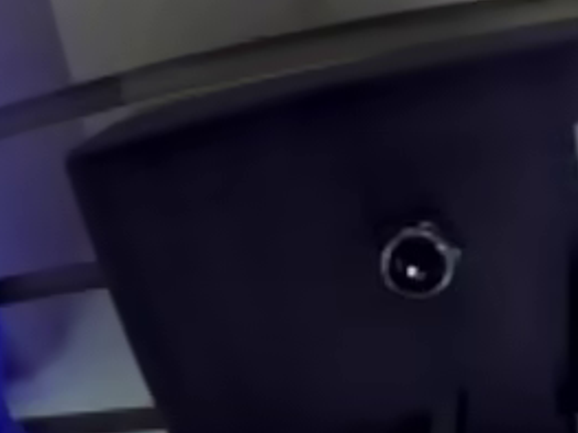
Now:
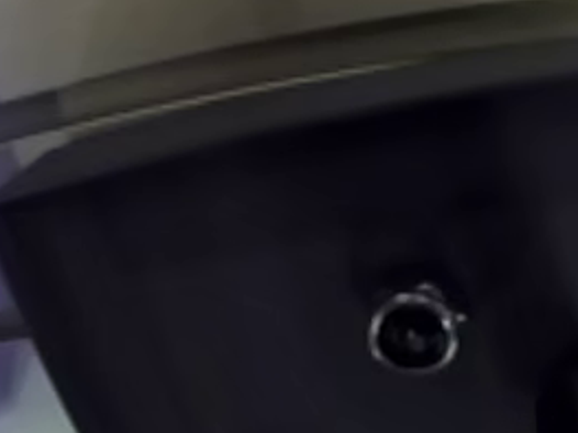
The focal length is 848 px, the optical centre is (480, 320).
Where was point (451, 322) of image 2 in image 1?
[448, 253]
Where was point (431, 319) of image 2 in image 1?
[432, 251]
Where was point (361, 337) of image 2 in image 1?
[373, 267]
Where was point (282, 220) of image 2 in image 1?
[310, 175]
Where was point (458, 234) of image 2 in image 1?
[451, 183]
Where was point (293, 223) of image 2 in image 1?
[319, 177]
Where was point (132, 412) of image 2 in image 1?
[180, 341]
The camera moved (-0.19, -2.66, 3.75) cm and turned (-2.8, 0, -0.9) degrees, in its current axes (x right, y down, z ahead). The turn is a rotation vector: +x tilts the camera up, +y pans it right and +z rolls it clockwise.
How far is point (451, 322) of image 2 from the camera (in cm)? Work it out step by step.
In image 1: (448, 253)
Lens distortion: small
With the camera's turn undone = (448, 253) rotated by (2.8, 0, 0.9) degrees = (449, 211)
Shift in y = 211 - 322 = -111 px
Pixels from centre = 211 - 320 = -109 px
Depth = (focal length · move down - pixels from centre · move ahead) / shift = (848 · (-2.66) - (-109) · 3.75) / (-111) = (-2255.68 - (-408.75)) / (-111) = -1846.93 / (-111) = 16.6 cm
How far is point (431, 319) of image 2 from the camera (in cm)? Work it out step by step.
In image 1: (432, 251)
Lens distortion: small
With the camera's turn undone = (432, 251) rotated by (2.8, 0, 0.9) degrees = (433, 208)
Shift in y = 208 - 319 = -111 px
Pixels from centre = 208 - 320 = -112 px
Depth = (focal length · move down - pixels from centre · move ahead) / shift = (848 · (-2.66) - (-112) · 3.75) / (-111) = (-2255.68 - (-420)) / (-111) = -1835.68 / (-111) = 16.5 cm
